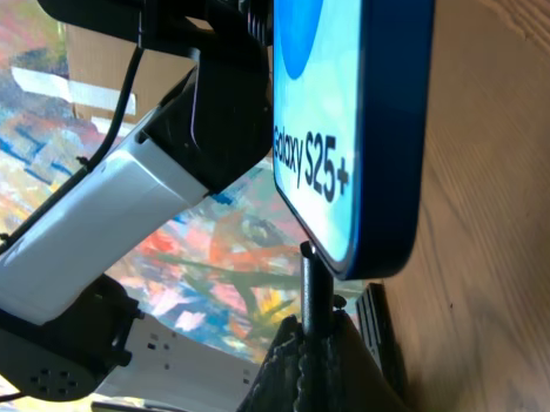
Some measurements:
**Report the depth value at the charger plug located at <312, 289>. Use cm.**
8.5

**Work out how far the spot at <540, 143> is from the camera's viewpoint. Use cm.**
33.9

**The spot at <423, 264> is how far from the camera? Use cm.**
49.4

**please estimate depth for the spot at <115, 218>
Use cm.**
24.6

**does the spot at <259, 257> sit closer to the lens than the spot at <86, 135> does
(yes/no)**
No

